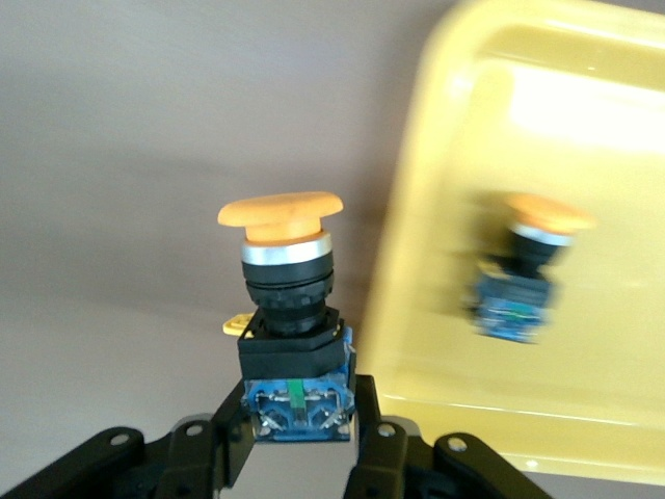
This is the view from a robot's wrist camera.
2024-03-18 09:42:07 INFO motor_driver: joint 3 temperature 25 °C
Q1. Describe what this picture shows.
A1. A black robot gripper holds a push button switch with an orange-yellow mushroom-shaped cap, while a similar one appears over a yellow tray on a grey surface.

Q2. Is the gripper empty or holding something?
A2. The gripper is holding something between its fingers.

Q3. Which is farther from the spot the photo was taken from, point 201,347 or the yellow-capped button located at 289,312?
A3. point 201,347

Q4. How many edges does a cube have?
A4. A cube has 12 edges.

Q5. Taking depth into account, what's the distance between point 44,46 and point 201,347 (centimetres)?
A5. 18.1 cm

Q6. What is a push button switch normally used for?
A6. It is normally pressed by hand to start, stop or control a machine or electrical circuit.

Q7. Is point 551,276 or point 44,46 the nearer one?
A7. point 44,46

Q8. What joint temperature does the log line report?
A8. The log line reports a temperature of 25 °C.

